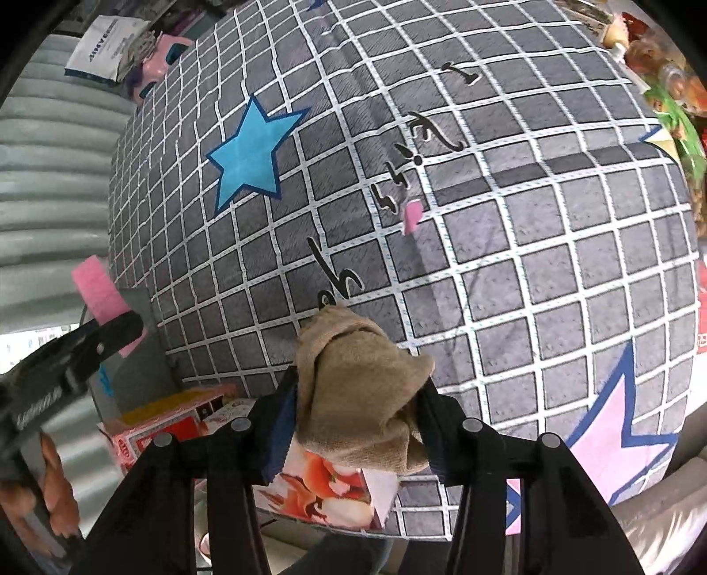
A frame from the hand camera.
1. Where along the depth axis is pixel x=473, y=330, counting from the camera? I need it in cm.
about 16.5 cm
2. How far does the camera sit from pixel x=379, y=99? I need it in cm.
about 16.5 cm
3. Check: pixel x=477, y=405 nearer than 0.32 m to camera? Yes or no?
yes
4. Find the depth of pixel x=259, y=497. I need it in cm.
about 17.1 cm
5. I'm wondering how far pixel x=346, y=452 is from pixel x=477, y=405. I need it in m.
about 0.117 m
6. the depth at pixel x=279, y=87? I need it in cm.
about 19.5 cm
